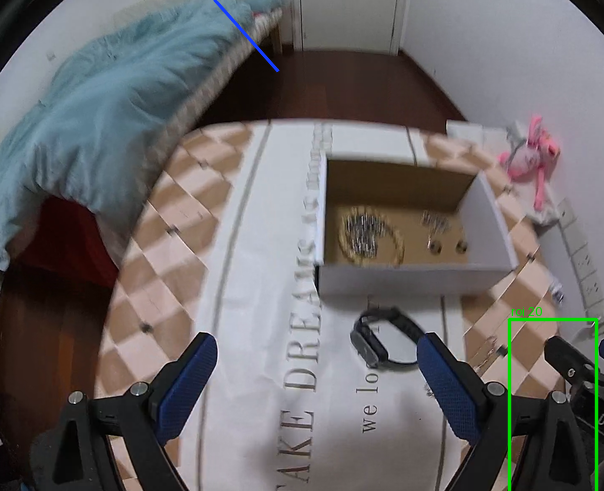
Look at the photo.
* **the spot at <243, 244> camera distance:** 277 mm
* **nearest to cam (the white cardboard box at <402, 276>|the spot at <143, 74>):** The white cardboard box at <402, 276>
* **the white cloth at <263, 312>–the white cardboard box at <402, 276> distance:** 131 mm
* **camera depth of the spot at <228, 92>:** 1395 mm
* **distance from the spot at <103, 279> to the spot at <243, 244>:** 451 mm
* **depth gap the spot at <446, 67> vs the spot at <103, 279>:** 647 mm
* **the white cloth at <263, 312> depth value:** 238 mm
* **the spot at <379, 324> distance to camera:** 225 mm
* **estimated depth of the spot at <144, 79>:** 330 mm
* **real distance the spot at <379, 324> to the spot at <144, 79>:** 533 mm
